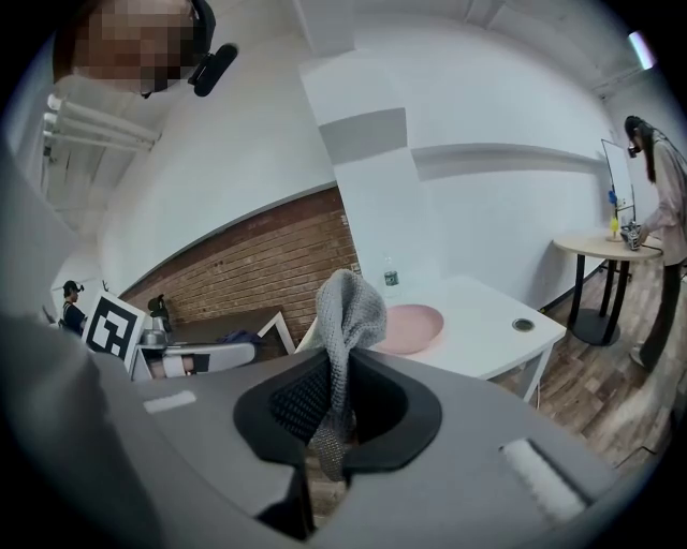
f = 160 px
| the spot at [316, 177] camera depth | 819 mm |
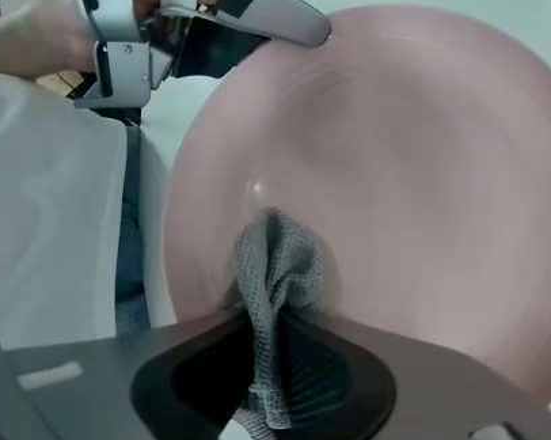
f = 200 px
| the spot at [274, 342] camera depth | 93 mm |
